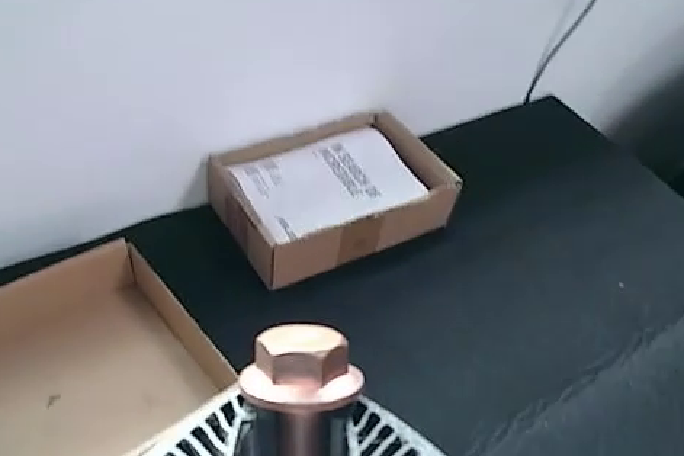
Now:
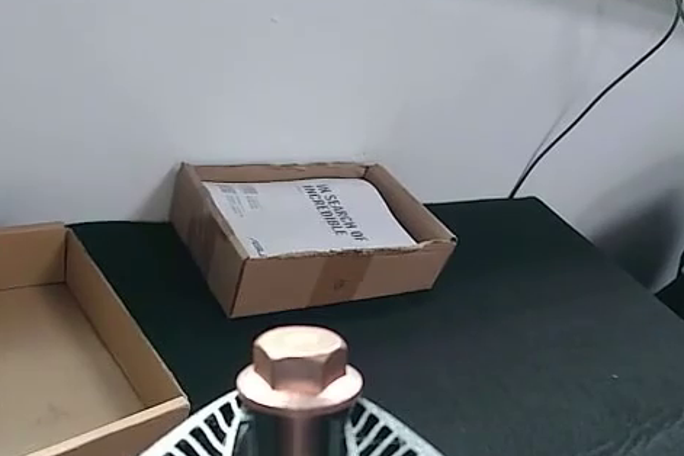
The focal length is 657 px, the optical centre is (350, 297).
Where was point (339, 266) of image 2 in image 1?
[355, 231]
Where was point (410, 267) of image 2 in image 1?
[421, 216]
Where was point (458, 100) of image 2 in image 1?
[460, 33]
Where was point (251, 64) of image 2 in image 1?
[256, 58]
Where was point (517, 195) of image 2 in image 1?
[533, 97]
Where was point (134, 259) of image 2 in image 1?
[185, 247]
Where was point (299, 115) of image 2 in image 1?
[307, 87]
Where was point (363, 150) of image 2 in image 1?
[371, 97]
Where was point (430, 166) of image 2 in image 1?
[441, 96]
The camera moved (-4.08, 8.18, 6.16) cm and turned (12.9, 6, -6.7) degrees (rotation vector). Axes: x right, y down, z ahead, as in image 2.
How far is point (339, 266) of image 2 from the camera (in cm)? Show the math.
In image 1: (355, 231)
Lens distortion: small
With the camera's turn undone = (355, 231) rotated by (-12.9, -6, 6.7) degrees = (285, 376)
Parallax in y = 376 − 266 = 110 px
Pixels from centre = 376 − 297 = 79 px
Depth = (focal length × move down − pixels from centre × move ahead) ÷ parallax = (657 × 8.18 − 79 × 6.16) ÷ 110 = (5374.26 − 486.64) ÷ 110 = 4887.62 ÷ 110 = 44.4 cm
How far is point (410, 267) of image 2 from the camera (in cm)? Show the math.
In image 1: (421, 216)
Lens distortion: small
With the camera's turn undone = (421, 216) rotated by (-12.9, -6, 6.7) degrees = (352, 369)
Parallax in y = 369 − 267 = 102 px
Pixels from centre = 369 − 297 = 72 px
Depth = (focal length × move down − pixels from centre × move ahead) ÷ parallax = (657 × 8.18 − 72 × 6.16) ÷ 102 = (5374.26 − 443.52) ÷ 102 = 4930.74 ÷ 102 = 48.3 cm
